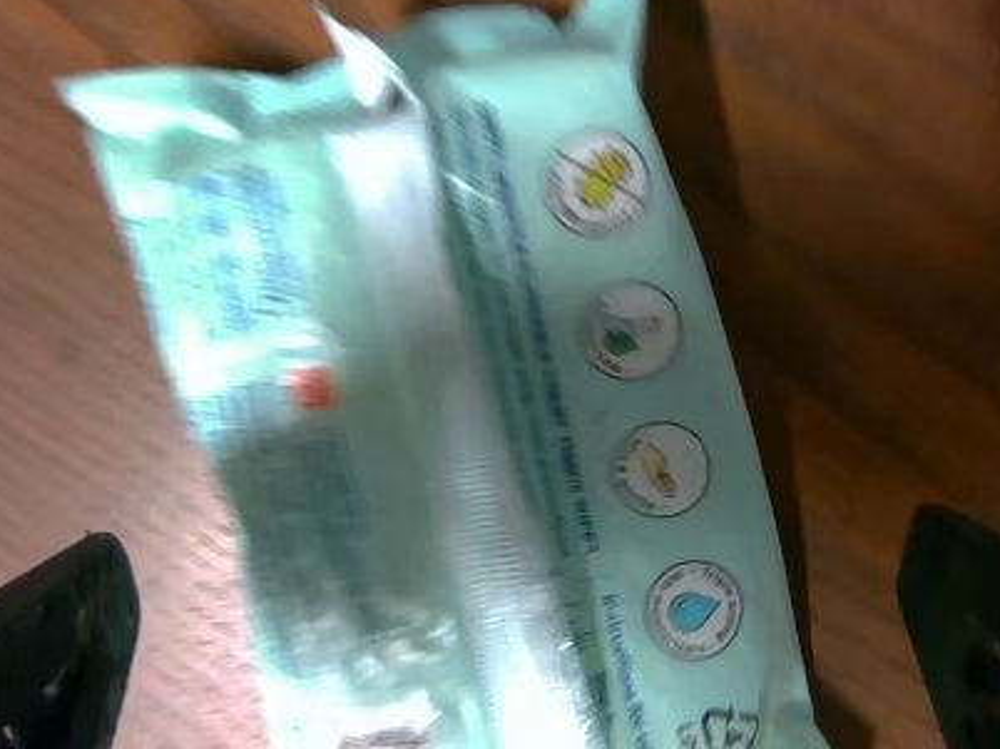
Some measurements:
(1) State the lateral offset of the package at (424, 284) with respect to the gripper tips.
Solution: left: 0.009 meters
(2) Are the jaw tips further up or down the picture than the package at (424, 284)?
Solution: down
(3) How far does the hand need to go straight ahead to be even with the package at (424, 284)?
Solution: 0.019 meters
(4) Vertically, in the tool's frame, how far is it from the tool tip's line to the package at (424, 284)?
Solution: up: 0.031 meters
